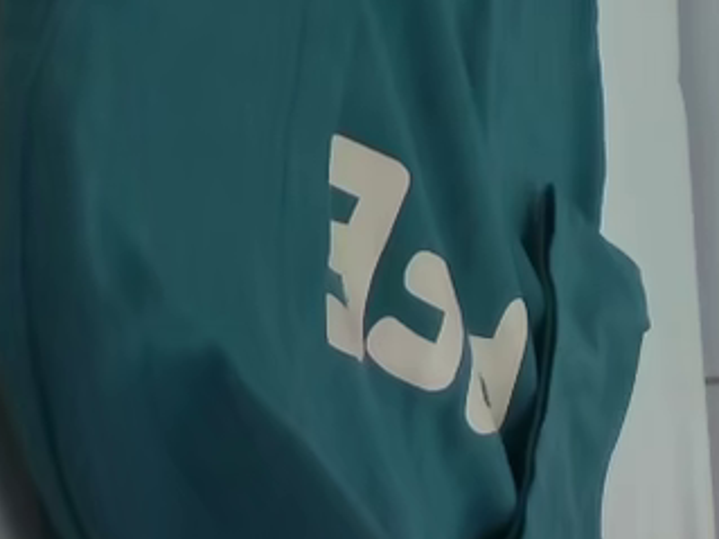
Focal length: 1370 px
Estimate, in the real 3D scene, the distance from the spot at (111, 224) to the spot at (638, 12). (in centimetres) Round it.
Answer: 65 cm or so.
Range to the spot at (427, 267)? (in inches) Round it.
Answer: It's 14 in away.
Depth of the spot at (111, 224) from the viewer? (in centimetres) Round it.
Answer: 21 cm from the camera.
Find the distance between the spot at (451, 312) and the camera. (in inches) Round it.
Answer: I'd say 15 in.
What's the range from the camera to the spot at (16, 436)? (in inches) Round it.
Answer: I'd say 9 in.
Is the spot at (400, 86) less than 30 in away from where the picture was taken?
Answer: Yep.
